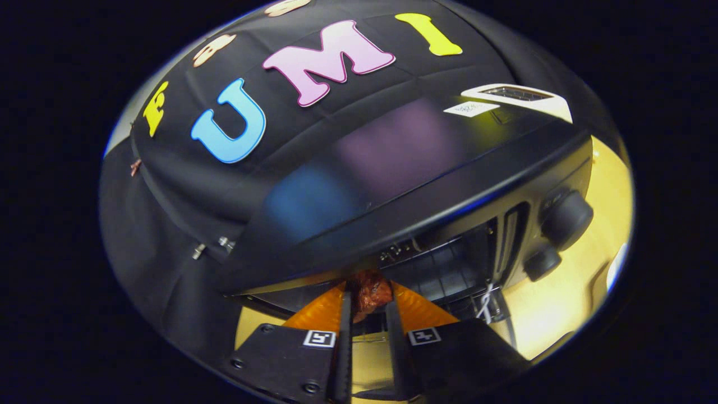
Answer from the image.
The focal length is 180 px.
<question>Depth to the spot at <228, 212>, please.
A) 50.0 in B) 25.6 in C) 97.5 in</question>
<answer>B) 25.6 in</answer>
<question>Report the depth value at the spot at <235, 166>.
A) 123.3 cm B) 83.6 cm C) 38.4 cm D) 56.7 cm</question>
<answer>D) 56.7 cm</answer>
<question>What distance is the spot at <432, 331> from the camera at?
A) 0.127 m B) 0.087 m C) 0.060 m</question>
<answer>C) 0.060 m</answer>
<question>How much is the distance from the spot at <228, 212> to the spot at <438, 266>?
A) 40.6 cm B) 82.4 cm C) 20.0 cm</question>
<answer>B) 82.4 cm</answer>
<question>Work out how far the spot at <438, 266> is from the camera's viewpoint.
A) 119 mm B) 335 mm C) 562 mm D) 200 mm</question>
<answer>D) 200 mm</answer>
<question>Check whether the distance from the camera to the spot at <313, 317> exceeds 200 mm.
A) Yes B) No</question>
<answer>B) No</answer>
